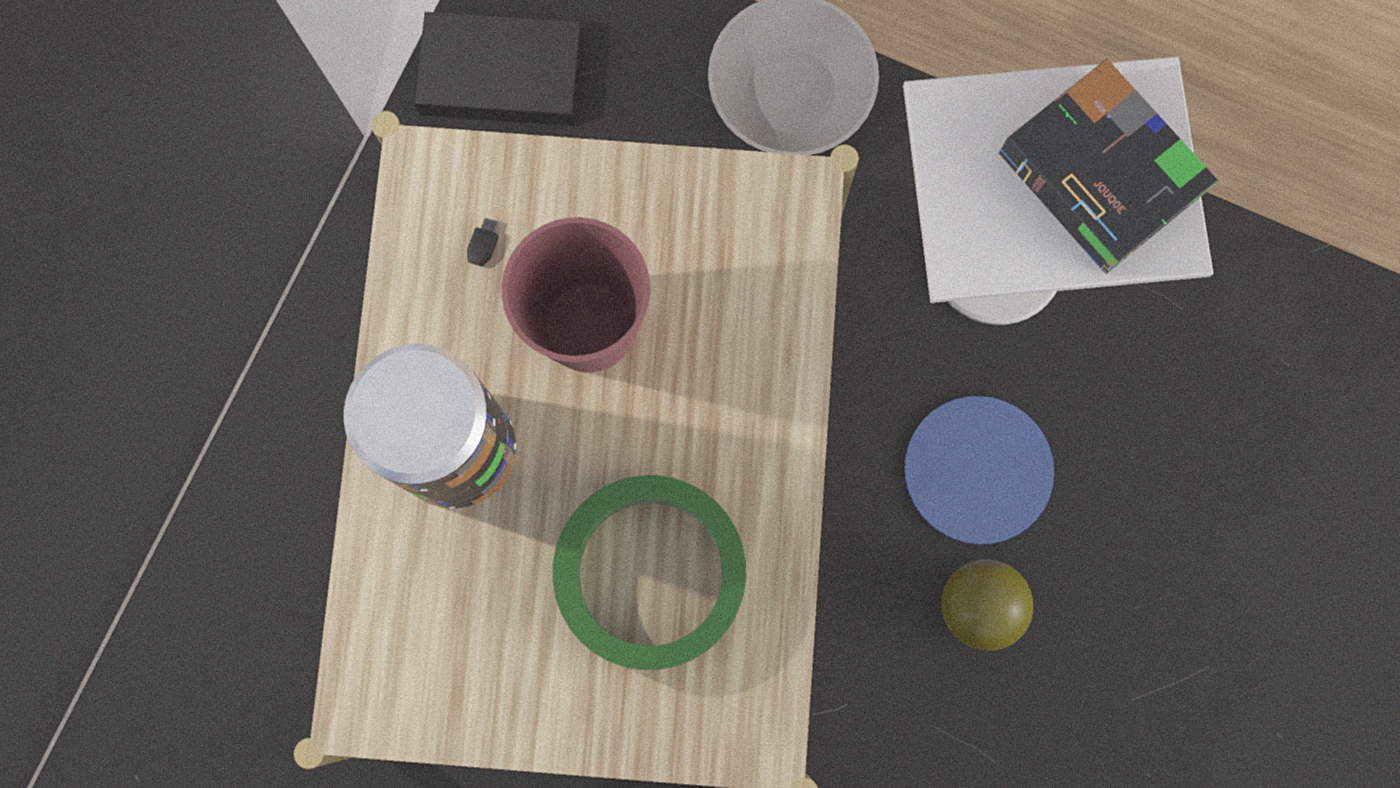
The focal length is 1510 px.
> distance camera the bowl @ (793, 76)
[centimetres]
I'd say 103 cm.
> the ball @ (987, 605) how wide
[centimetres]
I'd put it at 5 cm.
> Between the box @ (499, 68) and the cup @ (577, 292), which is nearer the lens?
That would be the cup.
